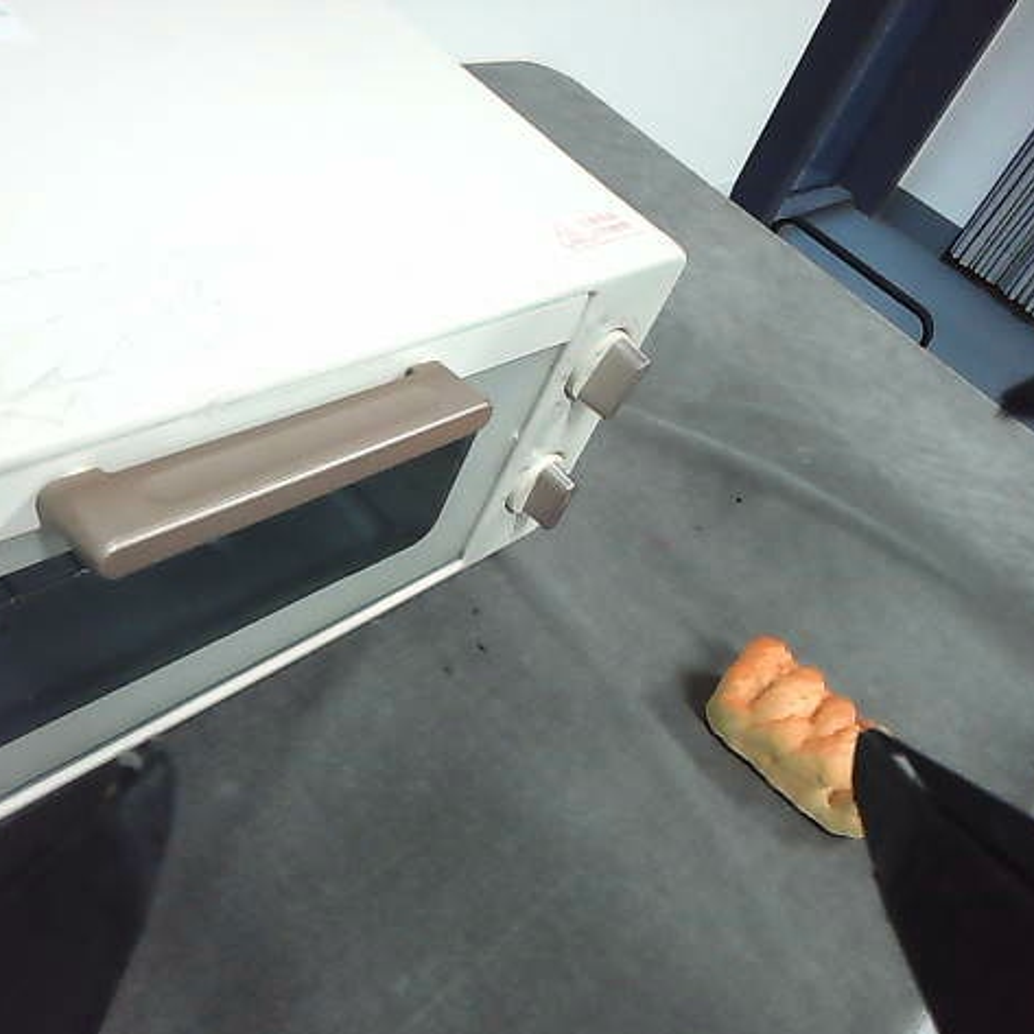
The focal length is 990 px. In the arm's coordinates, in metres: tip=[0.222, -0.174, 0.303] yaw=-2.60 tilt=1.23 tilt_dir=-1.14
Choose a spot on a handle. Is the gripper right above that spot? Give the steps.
Handle: at (265, 464)
Spot straight below the gripper: below the picture
Offset right in the picture ≈ -0.048 m
Offset up in the picture ≈ 0.137 m
Picture right, in the arm's axes = (cos(yaw), sin(yaw)) = (cos(-2.60), sin(-2.60)) = (-0.857, -0.516)
Picture up, in the arm's axes = (-sin(yaw), cos(yaw)) = (0.516, -0.857)
Move = offset right × picture right + offset up × picture up = -0.048 × (-0.857, -0.516) + 0.137 × (0.516, -0.857) = (0.112, -0.093) m
New position = tip + move = (0.222, -0.174) + (0.112, -0.093) = (0.334, -0.267) m
Distance to move = √(0.112² + (-0.093)²) = 0.146 m
Lined up (within 0.02 m)? 0.146 ≥ 0.02, so no
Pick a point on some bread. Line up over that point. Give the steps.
Bread: at (796, 729)
Spot straight below the gripper: below the picture
Offset right in the picture ≈ 0.212 m
Offset up in the picture ≈ 0.225 m
Picture right, in the arm's axes = (cos(yaw), sin(yaw)) = (cos(-2.60), sin(-2.60)) = (-0.857, -0.516)
Picture up, in the arm's axes = (-sin(yaw), cos(yaw)) = (0.516, -0.857)
Move = offset right × picture right + offset up × picture up = 0.212 × (-0.857, -0.516) + 0.225 × (0.516, -0.857) = (-0.066, -0.302) m
New position = tip + move = (0.222, -0.174) + (-0.066, -0.302) = (0.156, -0.476) m
Distance to move = √((-0.066)² + (-0.302)²) = 0.309 m
Lined up to begin with (within 0.02 m)? 0.309 ≥ 0.02, so no
